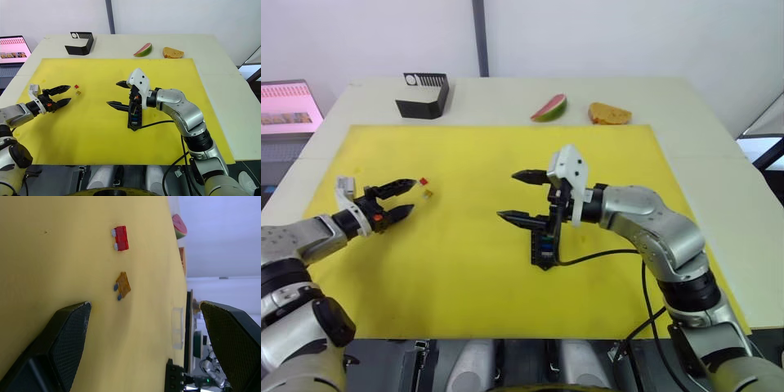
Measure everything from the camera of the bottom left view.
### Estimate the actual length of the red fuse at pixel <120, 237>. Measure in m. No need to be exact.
0.02 m.

